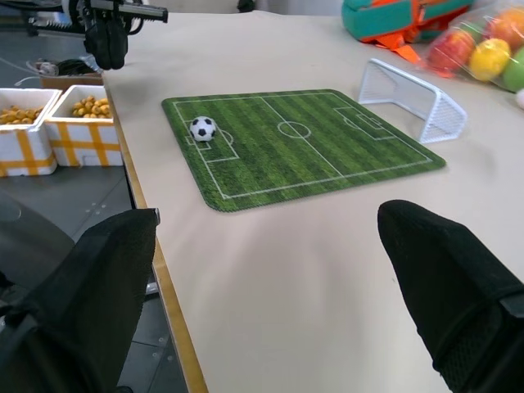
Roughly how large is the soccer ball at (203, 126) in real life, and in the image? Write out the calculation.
Physical span: about 2.1 cm
Edges: (203, 116), (203, 141)
Span in the image = 141 - 116 = 25 px
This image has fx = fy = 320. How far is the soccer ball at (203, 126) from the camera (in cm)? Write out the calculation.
Distance from the camera = focal length * physical span / span in the image = 320 * 2.1 / 25 = 26.9 cm
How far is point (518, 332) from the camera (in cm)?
5.5
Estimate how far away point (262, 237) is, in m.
0.208
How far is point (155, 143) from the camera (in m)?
0.289
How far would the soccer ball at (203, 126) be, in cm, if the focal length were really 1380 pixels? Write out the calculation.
Distance from the camera = focal length * physical span / span in the image = 1380 * 2.1 / 25 = 115.9 cm
